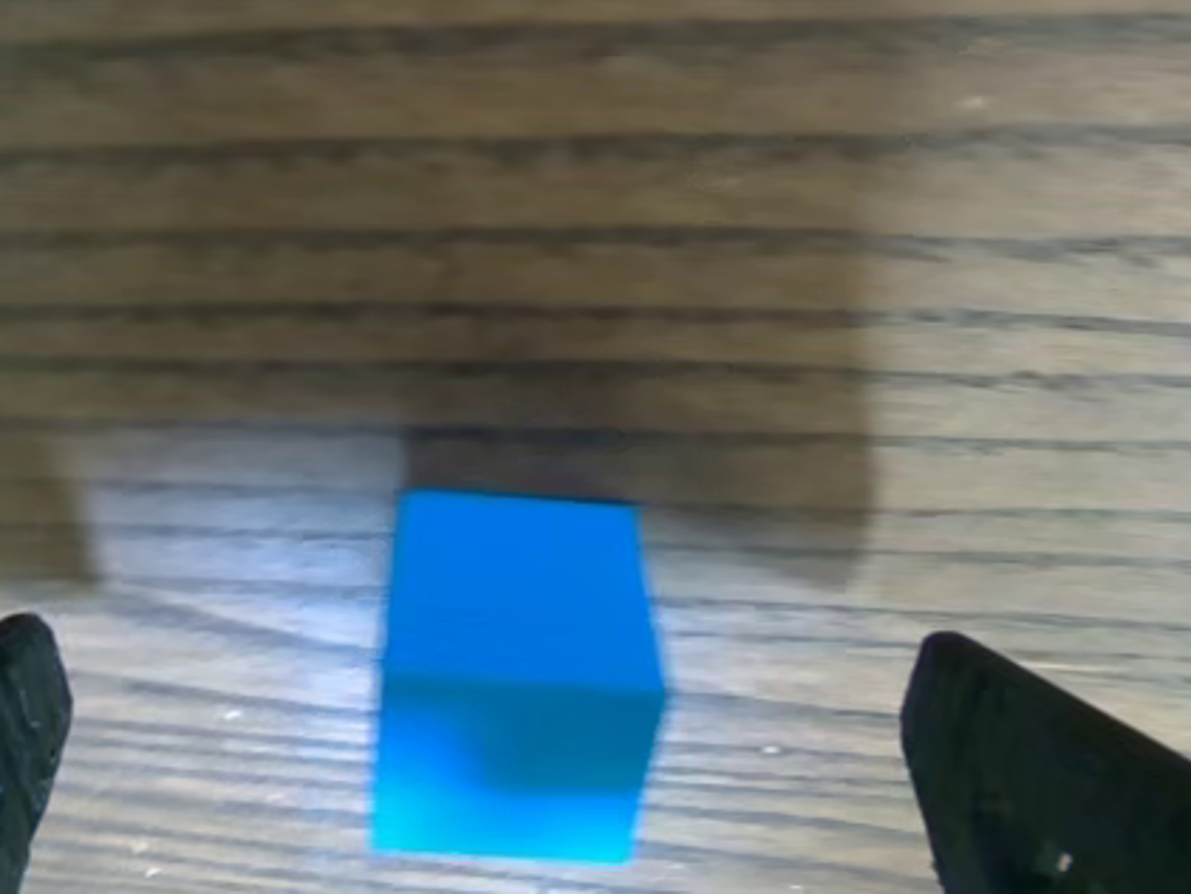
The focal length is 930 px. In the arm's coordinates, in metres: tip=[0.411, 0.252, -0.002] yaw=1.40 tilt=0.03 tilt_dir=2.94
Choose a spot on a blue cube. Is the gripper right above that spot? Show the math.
Blue cube: pixel (519, 677)
Where the gripper would land: (482, 679)
Offset right in the picture ~ 0.004 m
Offset up in the picture ~ 0.013 m
Picture right, in the arm's axes = (cos(yaw), sin(yaw)) = (cos(1.40), sin(1.40)) = (0.170, 0.985)
Picture up, in the arm's axes = (-sin(yaw), cos(yaw)) = (-0.985, 0.170)
Move = offset right * picture right + offset up * picture up = 0.004 * (0.170, 0.985) + 0.013 * (-0.985, 0.170) = (-0.012, 0.006) m
Target = tip + move = (0.411, 0.252) + (-0.012, 0.006) = (0.399, 0.258) m
Distance to move = sqrt((-0.012)**2 + 0.006**2) = 0.013 m
Lined up (within 0.02 m)? 0.013 < 0.02, so yes
